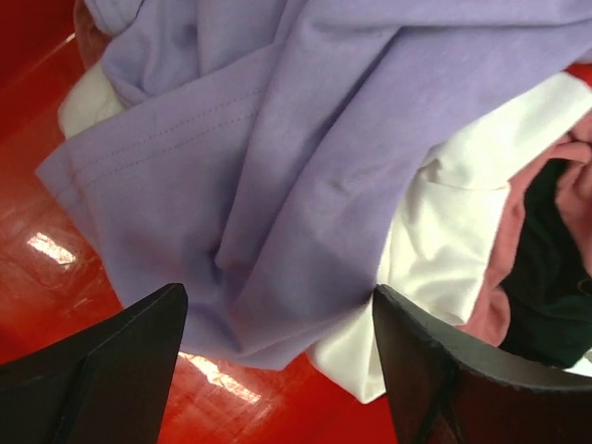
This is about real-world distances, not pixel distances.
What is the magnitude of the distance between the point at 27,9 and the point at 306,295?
0.479 feet

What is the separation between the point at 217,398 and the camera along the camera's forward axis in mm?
220

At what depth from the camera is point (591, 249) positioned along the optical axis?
17.1 centimetres

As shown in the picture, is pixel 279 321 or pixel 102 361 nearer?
pixel 102 361

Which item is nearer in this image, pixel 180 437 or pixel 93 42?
pixel 93 42

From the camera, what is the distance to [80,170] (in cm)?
14.9

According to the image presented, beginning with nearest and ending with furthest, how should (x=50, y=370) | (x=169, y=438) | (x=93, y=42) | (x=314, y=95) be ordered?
(x=50, y=370) → (x=314, y=95) → (x=93, y=42) → (x=169, y=438)

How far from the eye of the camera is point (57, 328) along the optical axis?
190mm

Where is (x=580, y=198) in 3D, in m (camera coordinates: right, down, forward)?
(0.129, -0.010, 0.175)

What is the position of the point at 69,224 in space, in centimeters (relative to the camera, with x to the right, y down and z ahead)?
(-10.7, 0.1, 18.5)

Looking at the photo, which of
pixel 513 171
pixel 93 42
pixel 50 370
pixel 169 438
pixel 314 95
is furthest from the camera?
pixel 169 438

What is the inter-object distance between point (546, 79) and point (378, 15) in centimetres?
6.5

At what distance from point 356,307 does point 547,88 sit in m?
0.101

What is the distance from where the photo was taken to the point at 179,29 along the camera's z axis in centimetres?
14.4

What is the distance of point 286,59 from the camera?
119 millimetres

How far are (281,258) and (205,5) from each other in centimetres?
9.0

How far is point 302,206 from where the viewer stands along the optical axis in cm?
12.4

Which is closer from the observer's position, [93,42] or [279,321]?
[279,321]

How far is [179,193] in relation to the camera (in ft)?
0.459

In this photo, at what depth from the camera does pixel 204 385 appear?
0.217 meters

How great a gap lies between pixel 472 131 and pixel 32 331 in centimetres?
21.3

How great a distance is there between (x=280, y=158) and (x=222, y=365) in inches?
5.51

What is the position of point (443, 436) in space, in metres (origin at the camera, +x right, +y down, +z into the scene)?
(0.030, 0.044, 0.078)
